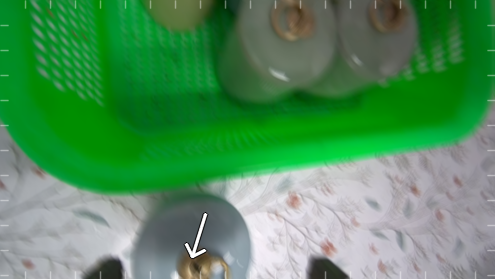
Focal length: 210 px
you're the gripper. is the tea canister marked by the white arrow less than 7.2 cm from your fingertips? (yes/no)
Yes.
